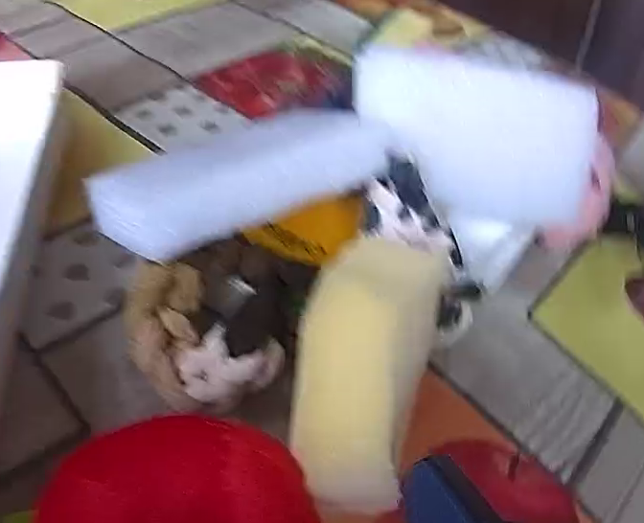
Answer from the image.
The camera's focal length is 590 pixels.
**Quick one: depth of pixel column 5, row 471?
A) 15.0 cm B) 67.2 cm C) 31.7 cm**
A)

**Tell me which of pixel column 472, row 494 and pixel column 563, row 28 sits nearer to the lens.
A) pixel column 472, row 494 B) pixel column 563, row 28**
A)

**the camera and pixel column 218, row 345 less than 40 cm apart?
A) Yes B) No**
A)

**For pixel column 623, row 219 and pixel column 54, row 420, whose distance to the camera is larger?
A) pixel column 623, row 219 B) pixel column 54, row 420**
A)

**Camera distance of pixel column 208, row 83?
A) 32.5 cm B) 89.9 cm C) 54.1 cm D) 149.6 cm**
A)

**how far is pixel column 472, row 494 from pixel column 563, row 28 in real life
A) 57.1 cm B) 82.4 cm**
A)

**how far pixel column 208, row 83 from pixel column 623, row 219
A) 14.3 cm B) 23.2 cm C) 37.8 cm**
B)

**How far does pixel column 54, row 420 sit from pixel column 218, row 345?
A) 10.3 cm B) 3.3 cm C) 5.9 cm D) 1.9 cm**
C)

